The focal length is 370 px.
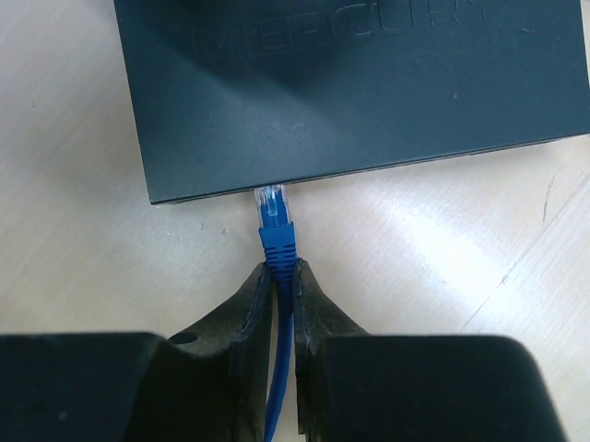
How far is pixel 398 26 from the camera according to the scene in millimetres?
125

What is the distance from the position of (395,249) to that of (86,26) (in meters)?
0.16

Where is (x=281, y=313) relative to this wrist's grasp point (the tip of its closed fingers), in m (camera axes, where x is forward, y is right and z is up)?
(-0.004, -0.001, -0.017)

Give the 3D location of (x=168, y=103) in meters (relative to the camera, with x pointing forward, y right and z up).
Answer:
(0.123, -0.043, 0.041)

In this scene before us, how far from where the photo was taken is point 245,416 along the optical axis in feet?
0.25

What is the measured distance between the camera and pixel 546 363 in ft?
0.52

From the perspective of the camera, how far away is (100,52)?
146 mm

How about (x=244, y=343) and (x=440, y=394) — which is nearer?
(x=440, y=394)

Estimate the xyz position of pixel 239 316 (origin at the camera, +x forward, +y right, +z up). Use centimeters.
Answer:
(9.1, -1.4, -2.3)

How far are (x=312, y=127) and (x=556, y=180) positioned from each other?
11.0 centimetres

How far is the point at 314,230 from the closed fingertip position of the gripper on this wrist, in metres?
0.02

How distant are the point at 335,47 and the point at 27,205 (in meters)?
0.14

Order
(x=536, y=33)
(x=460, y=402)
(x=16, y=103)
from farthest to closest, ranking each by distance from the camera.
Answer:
(x=16, y=103) > (x=536, y=33) > (x=460, y=402)

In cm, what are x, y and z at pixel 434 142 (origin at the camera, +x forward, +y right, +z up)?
(12.8, 4.9, 2.9)

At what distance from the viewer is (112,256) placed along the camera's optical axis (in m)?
0.15

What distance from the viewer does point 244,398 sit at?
7.3cm

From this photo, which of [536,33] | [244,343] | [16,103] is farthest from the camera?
[16,103]

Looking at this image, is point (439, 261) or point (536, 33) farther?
point (439, 261)

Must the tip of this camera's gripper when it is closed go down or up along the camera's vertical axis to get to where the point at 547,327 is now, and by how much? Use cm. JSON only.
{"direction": "down", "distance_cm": 2.6}

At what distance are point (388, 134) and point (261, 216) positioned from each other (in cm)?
5.5

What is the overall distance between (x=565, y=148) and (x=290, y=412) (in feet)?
0.54

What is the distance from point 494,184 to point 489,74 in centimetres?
4.8

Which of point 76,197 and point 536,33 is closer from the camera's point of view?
point 536,33

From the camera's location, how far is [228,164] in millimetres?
125

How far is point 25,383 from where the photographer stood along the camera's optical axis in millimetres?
32

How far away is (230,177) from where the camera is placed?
0.13 metres

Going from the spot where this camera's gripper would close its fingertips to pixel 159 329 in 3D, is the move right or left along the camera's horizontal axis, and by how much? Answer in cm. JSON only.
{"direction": "left", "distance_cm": 5.2}
